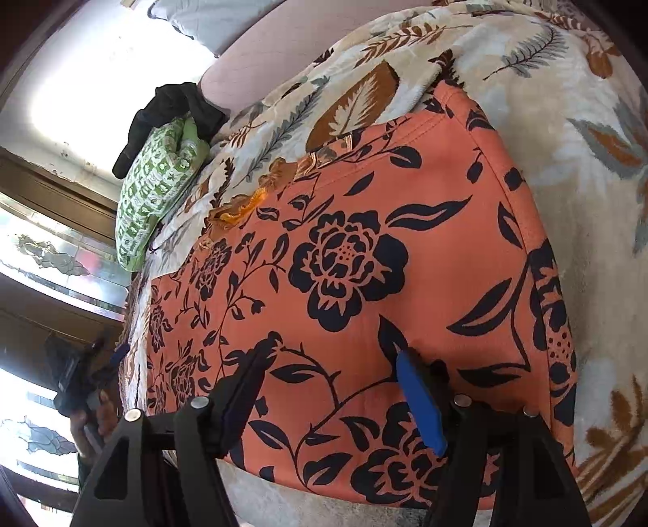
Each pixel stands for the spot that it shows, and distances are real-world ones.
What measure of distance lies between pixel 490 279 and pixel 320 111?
0.321 metres

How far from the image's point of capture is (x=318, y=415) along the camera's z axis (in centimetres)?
12.0

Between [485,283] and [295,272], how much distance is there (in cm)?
11.7

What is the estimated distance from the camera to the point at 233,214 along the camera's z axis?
0.989ft

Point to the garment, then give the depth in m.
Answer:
(365,251), 0.139 m

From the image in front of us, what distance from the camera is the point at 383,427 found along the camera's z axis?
10.2 centimetres

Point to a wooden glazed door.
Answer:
(49, 243)

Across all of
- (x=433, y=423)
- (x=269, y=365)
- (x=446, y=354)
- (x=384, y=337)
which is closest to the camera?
(x=433, y=423)

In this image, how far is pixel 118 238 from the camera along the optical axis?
57.2 centimetres

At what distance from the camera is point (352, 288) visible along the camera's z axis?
13.6 cm

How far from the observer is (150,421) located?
6.3 centimetres

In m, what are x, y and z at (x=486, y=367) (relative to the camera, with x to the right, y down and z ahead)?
(0.064, 0.033, 0.083)

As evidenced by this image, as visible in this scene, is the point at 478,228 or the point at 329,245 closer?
the point at 478,228

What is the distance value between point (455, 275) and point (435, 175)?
6.3cm

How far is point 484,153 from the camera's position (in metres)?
0.103

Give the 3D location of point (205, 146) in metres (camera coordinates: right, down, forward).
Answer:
(-0.316, -0.358, 0.512)

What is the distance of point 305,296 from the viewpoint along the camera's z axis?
0.504ft

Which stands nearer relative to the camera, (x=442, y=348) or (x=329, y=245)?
(x=442, y=348)

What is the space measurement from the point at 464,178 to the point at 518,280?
0.208 ft
